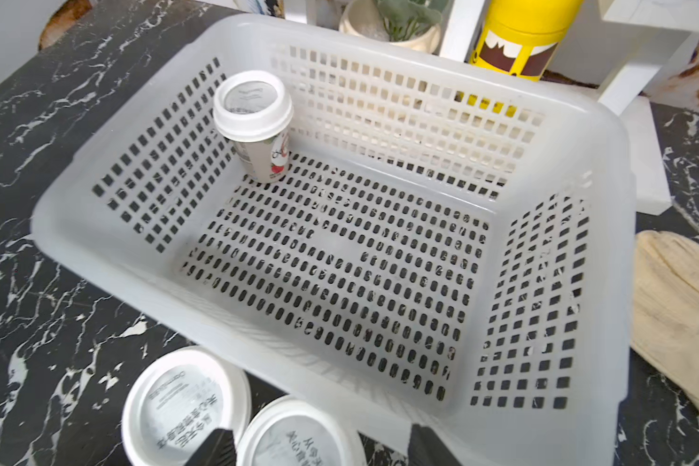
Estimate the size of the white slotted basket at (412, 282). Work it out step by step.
True span ≈ 35.7 cm
Edge pixels: (139, 91), (627, 344)
Span in the image = √((627 - 139)² + (344 - 91)²) = 550 px
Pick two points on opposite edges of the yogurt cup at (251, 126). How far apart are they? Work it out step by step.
True span ≈ 6.2 cm
Edge pixels: (215, 126), (287, 126)
Span in the image = 287 - 215 = 72 px
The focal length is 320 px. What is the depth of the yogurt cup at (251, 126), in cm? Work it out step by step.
Distance = focal length × true span / span in the image = 320 × 6.2 / 72 = 27.6 cm
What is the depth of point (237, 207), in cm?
32.5
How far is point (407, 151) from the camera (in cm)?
31.4
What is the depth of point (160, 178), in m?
0.276
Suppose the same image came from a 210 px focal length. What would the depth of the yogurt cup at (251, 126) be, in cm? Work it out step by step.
Distance = focal length × true span / span in the image = 210 × 6.2 / 72 = 18.1 cm
